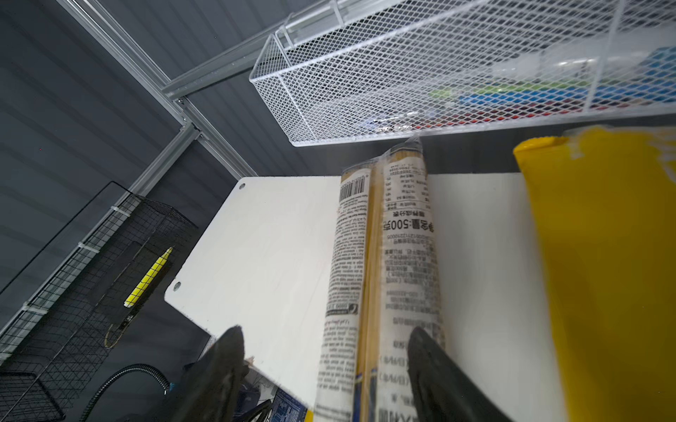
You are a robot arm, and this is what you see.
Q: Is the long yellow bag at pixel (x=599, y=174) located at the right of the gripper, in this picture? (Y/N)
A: Y
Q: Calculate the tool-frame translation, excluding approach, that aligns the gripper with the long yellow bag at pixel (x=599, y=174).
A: right by 0.146 metres, then up by 0.045 metres
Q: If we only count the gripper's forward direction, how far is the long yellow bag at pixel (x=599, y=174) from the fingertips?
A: 0.060 metres
